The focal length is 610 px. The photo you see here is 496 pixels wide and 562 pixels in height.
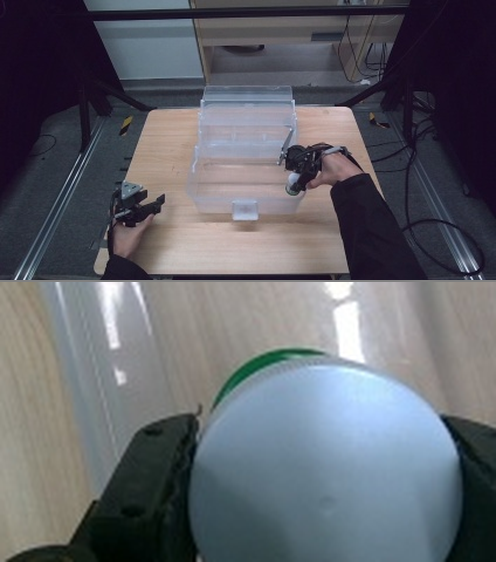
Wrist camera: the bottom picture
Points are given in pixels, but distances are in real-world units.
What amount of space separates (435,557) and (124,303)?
15.7 cm

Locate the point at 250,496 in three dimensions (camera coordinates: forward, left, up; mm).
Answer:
(87, 0, -11)

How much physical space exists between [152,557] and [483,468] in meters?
0.05

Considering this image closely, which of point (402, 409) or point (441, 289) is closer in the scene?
point (402, 409)

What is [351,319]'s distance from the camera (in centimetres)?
21.6

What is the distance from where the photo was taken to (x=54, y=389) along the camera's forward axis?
0.715 feet

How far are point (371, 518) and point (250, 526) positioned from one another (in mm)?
17

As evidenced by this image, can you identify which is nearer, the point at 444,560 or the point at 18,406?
the point at 444,560

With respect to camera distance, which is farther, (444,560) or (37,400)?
(37,400)

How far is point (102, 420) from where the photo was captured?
219 millimetres

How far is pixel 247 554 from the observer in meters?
0.09

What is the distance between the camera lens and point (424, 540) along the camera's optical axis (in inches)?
3.46

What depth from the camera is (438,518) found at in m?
0.09

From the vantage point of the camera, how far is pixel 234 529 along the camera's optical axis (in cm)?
8.8

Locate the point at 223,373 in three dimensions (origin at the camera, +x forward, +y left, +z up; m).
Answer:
(0.217, 0.009, 0.017)

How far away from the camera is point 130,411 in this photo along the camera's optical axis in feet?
0.72

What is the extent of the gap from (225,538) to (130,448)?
2.0 centimetres

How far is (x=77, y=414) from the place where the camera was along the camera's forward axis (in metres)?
0.22

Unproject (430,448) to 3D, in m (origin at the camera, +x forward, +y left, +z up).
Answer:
(0.087, -0.026, -0.004)
